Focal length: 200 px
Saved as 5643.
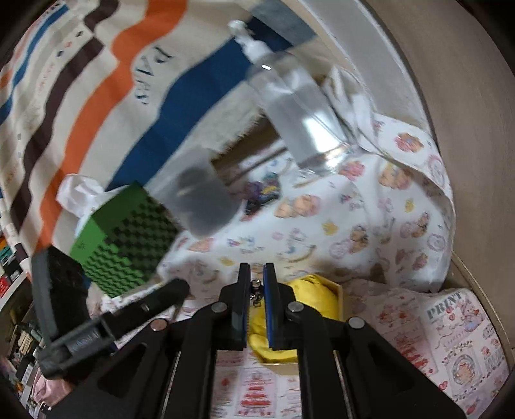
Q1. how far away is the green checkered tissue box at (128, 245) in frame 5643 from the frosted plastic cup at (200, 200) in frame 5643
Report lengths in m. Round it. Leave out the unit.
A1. 0.14

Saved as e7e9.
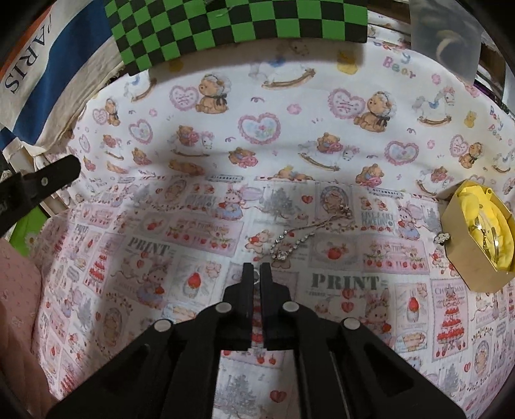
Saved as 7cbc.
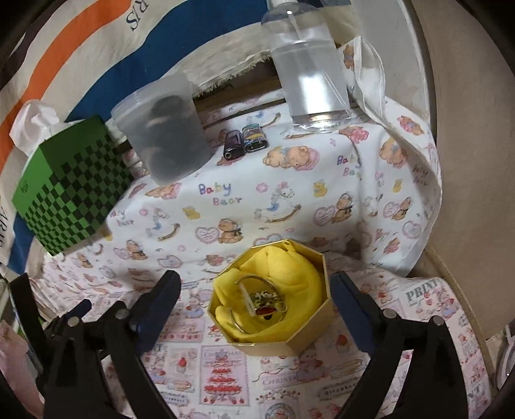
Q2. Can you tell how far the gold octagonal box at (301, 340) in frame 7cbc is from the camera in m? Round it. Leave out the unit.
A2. 0.14

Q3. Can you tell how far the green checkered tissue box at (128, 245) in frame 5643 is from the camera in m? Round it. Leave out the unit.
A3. 0.25

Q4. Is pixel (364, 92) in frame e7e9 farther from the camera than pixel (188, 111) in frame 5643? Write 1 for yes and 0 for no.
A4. 0

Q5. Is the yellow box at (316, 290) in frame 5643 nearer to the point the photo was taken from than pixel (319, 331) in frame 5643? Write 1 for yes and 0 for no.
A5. 0

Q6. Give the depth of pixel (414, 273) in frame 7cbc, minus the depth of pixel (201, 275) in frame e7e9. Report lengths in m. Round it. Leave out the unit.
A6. 0.09

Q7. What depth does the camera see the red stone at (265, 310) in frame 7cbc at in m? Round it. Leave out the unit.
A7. 0.18

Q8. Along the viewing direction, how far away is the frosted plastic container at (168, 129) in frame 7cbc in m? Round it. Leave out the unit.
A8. 0.16

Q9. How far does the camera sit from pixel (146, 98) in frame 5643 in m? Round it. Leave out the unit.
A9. 0.23

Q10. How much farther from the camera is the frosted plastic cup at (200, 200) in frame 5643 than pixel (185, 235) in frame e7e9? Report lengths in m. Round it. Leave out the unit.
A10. 0.06

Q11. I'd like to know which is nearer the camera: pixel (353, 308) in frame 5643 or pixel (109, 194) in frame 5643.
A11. pixel (353, 308) in frame 5643

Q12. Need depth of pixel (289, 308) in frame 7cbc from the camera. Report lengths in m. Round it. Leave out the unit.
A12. 0.18

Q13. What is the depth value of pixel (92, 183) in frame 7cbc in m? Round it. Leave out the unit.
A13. 0.19

